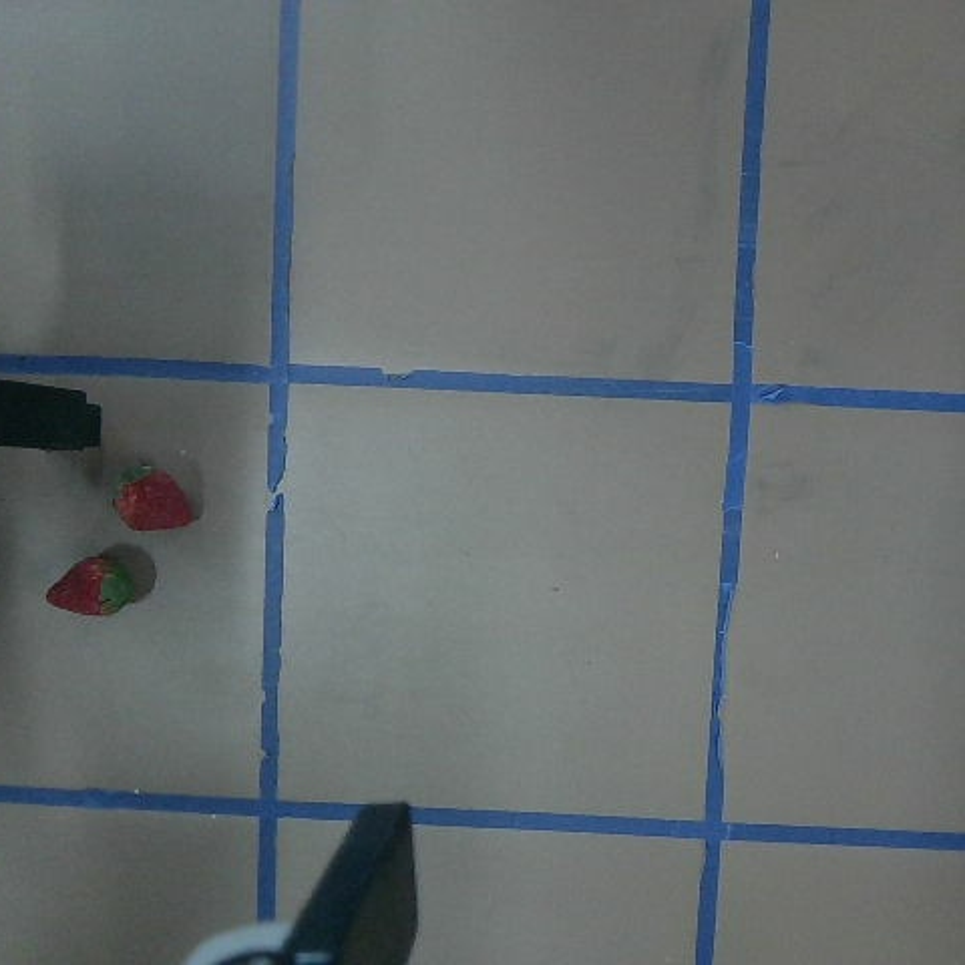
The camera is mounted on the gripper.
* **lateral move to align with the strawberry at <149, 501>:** Left 0.253 m
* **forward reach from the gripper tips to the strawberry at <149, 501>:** 0.311 m
